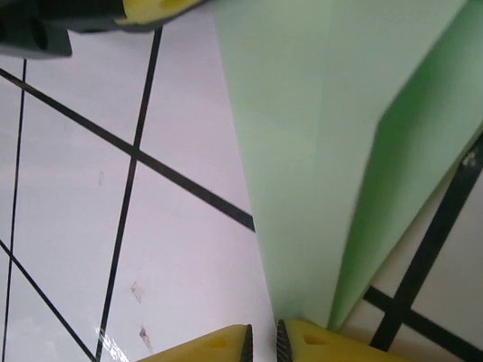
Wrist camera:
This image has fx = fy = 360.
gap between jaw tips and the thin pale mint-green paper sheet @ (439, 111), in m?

0.067

